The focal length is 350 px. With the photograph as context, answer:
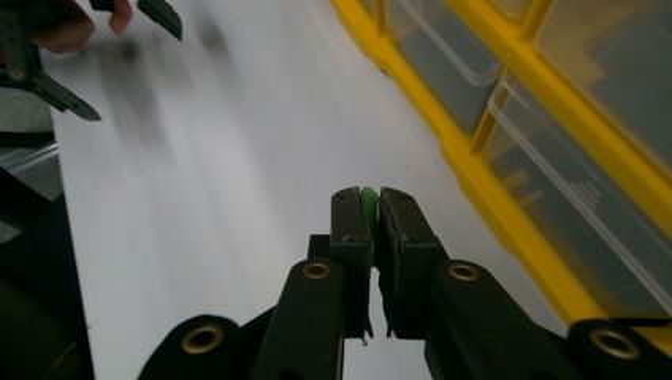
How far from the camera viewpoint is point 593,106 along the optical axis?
0.120 metres

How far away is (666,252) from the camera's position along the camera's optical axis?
0.380ft

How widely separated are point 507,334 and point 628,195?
106 mm

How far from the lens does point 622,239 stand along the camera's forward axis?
127mm

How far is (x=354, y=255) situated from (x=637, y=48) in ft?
0.336

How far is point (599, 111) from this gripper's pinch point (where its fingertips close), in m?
0.089

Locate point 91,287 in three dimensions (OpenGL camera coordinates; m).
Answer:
(-0.185, -0.074, -0.259)

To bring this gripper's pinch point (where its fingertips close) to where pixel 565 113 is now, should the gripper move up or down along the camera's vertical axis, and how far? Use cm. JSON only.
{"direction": "up", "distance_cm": 3.5}

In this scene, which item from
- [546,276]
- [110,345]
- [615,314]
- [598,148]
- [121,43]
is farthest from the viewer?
[121,43]

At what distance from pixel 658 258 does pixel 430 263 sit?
10.5 cm

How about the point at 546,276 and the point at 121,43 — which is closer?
the point at 546,276

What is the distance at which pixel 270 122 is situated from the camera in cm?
29.0

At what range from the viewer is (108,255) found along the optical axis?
26.7 centimetres

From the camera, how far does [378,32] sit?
270 mm

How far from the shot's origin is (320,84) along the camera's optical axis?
0.297 m

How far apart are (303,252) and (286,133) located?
0.101 metres

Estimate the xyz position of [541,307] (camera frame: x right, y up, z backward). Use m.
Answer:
(0.126, -0.072, -0.209)

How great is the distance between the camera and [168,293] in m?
0.248

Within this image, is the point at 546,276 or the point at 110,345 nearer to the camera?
the point at 546,276

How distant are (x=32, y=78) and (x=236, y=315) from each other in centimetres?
21.4

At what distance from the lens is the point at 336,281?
2.48 inches

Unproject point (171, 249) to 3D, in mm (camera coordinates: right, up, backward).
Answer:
(-124, -45, -261)

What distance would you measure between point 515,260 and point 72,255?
0.423 meters

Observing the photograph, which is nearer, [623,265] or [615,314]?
[623,265]

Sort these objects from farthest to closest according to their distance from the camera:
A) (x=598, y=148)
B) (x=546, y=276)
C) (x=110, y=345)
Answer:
(x=110, y=345)
(x=546, y=276)
(x=598, y=148)

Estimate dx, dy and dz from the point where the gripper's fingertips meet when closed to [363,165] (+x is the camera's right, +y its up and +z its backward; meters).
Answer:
(0.013, 0.025, -0.149)

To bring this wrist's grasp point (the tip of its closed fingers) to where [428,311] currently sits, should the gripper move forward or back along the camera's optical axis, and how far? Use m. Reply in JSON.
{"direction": "back", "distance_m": 0.041}
